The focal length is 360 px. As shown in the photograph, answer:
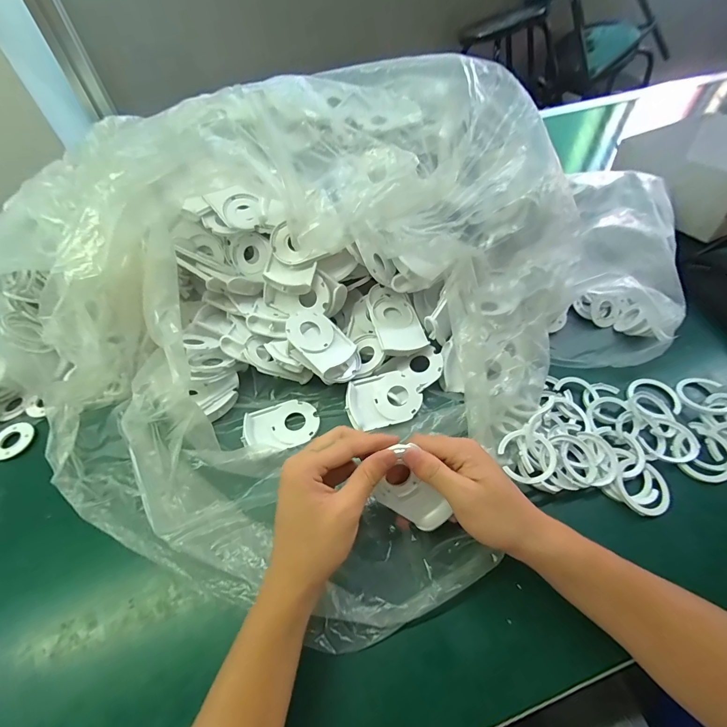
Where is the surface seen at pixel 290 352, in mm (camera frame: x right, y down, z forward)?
(-80, -12, 395)

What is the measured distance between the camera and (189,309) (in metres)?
0.479

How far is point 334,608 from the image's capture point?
288mm

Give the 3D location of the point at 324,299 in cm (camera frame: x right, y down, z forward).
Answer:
(-4.7, -7.7, 42.9)

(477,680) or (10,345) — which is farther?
(10,345)

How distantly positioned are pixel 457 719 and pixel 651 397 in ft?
1.170

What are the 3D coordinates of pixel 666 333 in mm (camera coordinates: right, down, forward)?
(338, -34, 403)

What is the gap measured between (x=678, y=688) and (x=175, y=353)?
0.463m

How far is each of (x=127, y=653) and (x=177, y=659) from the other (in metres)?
0.042

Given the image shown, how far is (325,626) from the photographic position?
292mm

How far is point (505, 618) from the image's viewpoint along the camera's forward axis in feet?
0.958

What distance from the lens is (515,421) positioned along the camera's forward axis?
1.258 feet

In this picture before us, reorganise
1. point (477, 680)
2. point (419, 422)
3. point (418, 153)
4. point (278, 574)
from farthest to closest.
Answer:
point (418, 153) > point (419, 422) > point (477, 680) > point (278, 574)

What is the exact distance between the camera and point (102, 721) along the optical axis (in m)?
0.266

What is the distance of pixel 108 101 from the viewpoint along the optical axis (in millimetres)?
656

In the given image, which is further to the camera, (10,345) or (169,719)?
(10,345)

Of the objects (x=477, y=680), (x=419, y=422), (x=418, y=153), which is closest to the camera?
(x=477, y=680)

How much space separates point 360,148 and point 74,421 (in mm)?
448

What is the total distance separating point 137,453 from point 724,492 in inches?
21.72

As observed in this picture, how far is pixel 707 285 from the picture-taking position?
0.467 meters

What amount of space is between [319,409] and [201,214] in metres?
0.282

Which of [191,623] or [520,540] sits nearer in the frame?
[520,540]

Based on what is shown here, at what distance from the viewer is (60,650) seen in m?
0.295
